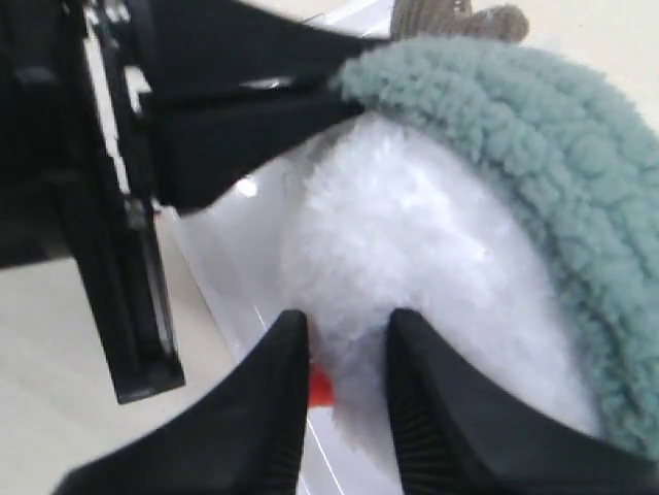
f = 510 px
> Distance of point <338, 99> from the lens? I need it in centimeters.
12.3cm
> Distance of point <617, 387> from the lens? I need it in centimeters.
11.1cm
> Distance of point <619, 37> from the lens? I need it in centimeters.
29.3cm
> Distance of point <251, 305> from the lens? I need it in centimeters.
28.4cm
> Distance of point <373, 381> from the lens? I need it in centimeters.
11.9cm
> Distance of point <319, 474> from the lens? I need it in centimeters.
27.2cm
